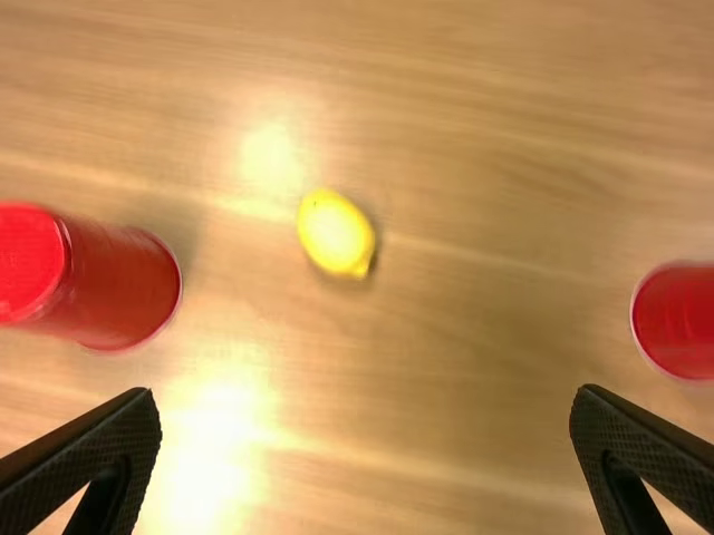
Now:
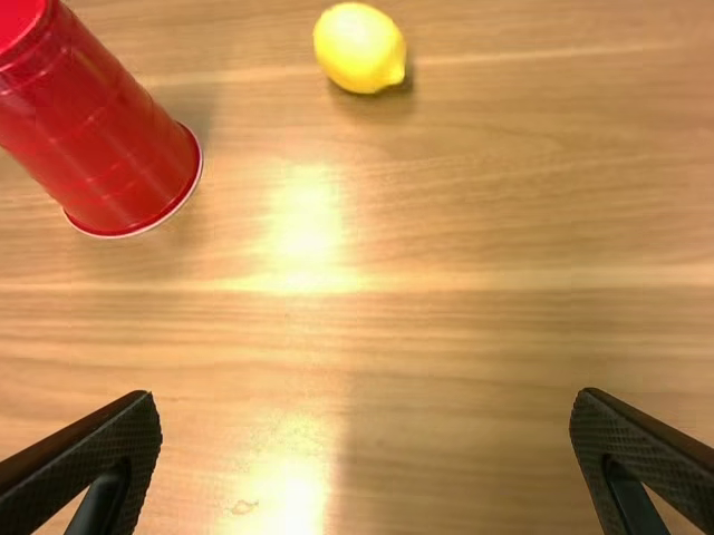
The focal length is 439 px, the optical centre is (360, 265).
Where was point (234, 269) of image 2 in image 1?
[202, 404]
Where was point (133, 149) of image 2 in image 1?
[128, 321]
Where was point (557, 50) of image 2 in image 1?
[502, 254]
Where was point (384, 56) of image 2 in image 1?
[353, 260]
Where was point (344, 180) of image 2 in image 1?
[300, 342]
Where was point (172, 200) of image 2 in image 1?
[155, 332]
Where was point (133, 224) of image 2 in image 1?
[120, 348]
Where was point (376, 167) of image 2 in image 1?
[328, 337]
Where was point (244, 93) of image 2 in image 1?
[229, 226]
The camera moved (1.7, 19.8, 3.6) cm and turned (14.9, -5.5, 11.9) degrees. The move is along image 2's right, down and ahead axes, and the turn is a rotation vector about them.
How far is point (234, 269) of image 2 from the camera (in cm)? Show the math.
Match in image 1: (202, 404)
Lens distortion: small
Without the rotation = (202, 404) rotated by (-14.9, 5.5, -11.9) degrees = (278, 568)
Parallax in y = 568 - 269 = 299 px
Pixels from centre = 568 - 265 = 303 px
Depth = (focal length * move down - pixels from centre * move ahead) / parallax = (439 * 19.8 - 303 * 3.6) / 299 = (8692.2 - 1090.8) / 299 = 7601.4 / 299 = 25.4 cm
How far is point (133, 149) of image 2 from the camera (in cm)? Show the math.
Match in image 1: (128, 321)
Lens distortion: small
Without the rotation = (128, 321) rotated by (-14.9, 5.5, -11.9) degrees = (192, 483)
Parallax in y = 483 - 149 = 334 px
Pixels from centre = 483 - 265 = 218 px
Depth = (focal length * move down - pixels from centre * move ahead) / parallax = (439 * 19.8 - 218 * 3.6) / 334 = (8692.2 - 784.8) / 334 = 7907.4 / 334 = 23.7 cm
